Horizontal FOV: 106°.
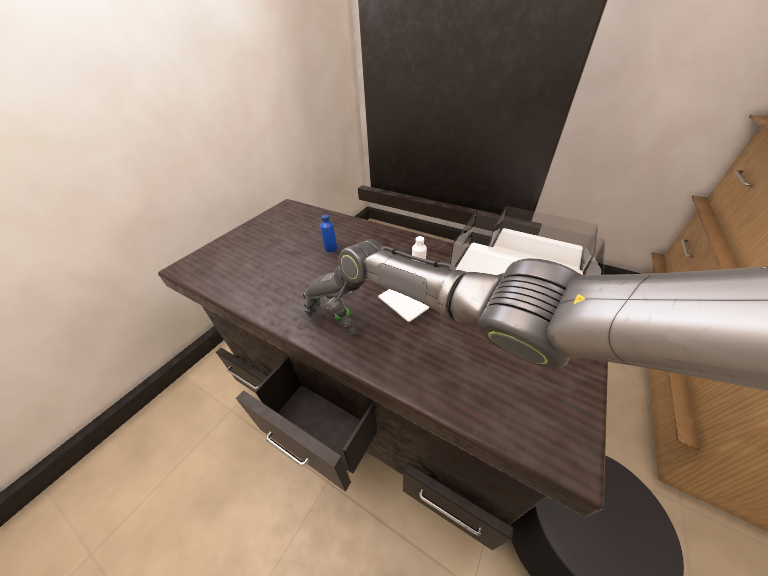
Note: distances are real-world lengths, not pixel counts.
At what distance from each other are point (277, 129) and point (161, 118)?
1.974 feet

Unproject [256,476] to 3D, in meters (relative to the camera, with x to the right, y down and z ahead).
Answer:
(-0.528, 0.781, 1.206)

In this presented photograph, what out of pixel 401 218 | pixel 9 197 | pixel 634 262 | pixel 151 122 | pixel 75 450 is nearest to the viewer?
pixel 9 197

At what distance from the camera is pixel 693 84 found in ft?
4.380

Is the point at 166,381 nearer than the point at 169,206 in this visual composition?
No

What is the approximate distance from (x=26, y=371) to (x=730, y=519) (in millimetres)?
2623

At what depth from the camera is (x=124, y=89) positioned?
1.061 meters

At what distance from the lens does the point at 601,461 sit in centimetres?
51.8

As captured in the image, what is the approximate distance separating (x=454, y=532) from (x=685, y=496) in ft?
2.939

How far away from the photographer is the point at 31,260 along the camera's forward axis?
996mm

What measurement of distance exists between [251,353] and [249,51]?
1418mm

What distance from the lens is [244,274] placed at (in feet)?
3.108

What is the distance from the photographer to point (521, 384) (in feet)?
2.068

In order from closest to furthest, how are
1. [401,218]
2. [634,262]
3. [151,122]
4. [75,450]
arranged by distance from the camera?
[151,122] → [75,450] → [634,262] → [401,218]

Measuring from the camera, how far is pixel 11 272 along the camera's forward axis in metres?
0.966

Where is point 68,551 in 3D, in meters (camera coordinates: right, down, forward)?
(-1.139, 0.952, 1.051)

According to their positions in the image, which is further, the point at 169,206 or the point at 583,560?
the point at 169,206

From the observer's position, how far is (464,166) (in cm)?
116.0

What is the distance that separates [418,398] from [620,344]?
44.2cm

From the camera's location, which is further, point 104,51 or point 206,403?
point 206,403

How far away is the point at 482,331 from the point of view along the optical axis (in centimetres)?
36.5

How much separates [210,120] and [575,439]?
5.769ft

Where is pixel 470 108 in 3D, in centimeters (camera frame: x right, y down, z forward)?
(30.6, -63.4, 102.9)
